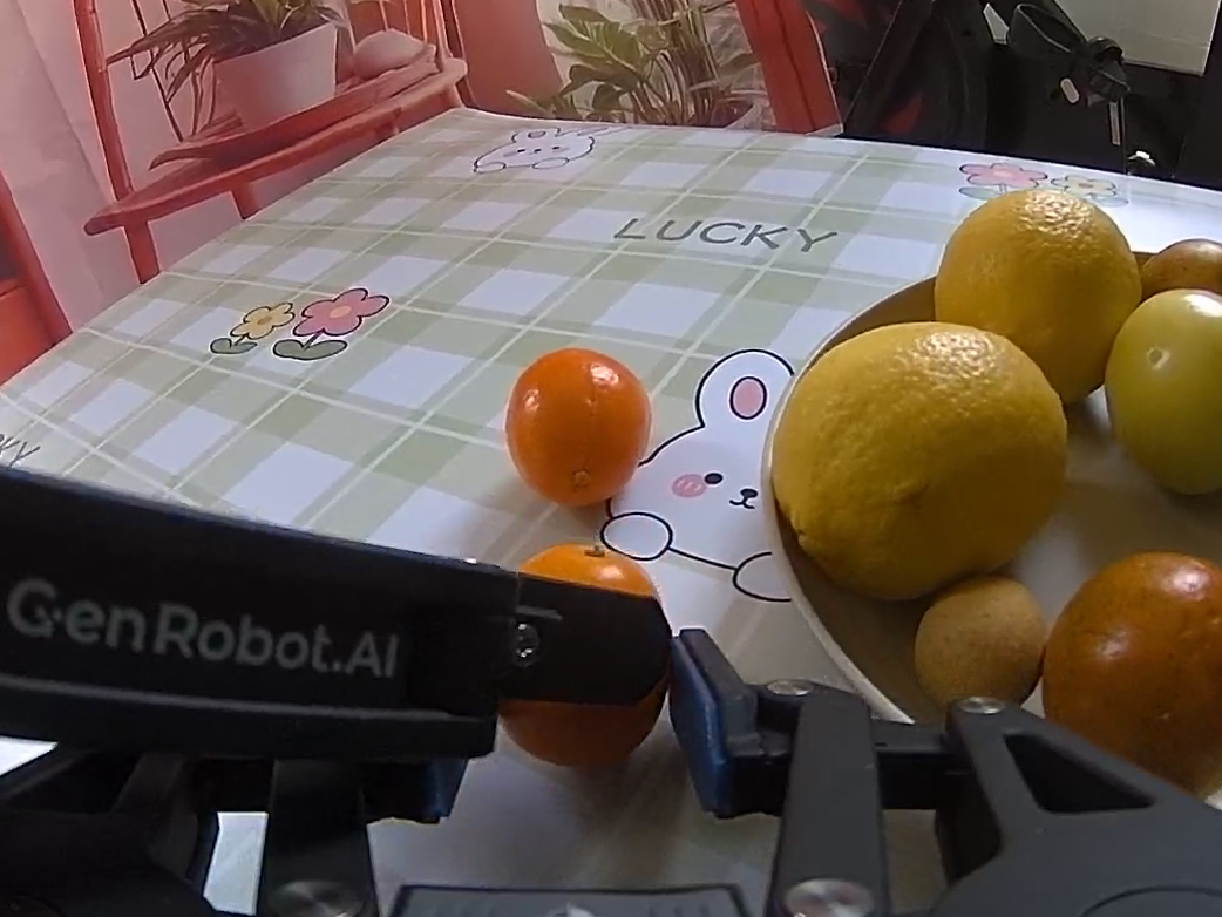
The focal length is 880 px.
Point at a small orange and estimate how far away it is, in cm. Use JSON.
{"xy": [577, 428], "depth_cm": 21.0}
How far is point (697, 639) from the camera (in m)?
0.128
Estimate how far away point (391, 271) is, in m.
0.376
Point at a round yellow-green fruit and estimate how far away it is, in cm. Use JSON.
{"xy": [923, 443], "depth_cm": 14.2}
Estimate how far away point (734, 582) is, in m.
0.194
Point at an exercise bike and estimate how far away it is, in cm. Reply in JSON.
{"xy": [942, 41], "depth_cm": 97.0}
